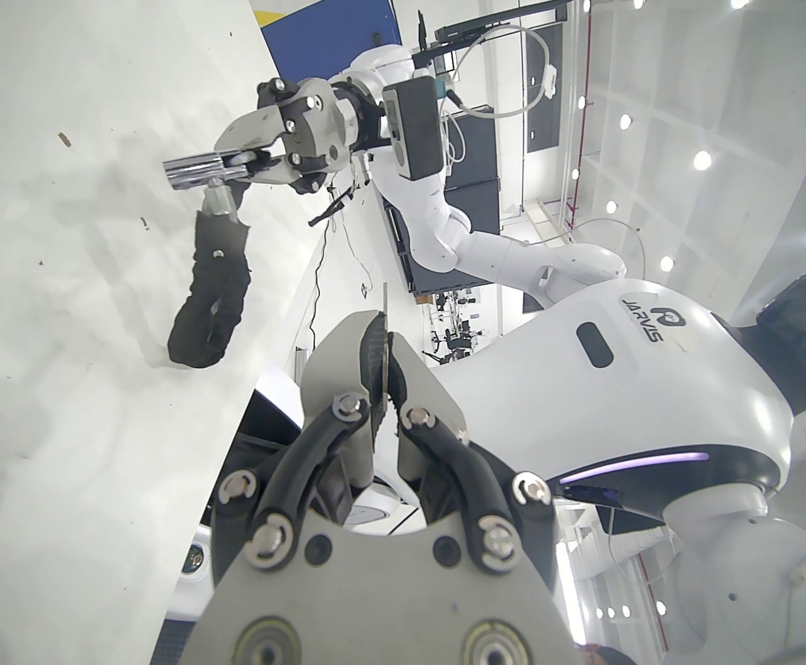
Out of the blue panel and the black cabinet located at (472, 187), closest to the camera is the blue panel.
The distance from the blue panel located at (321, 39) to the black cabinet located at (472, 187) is 3.595 metres.
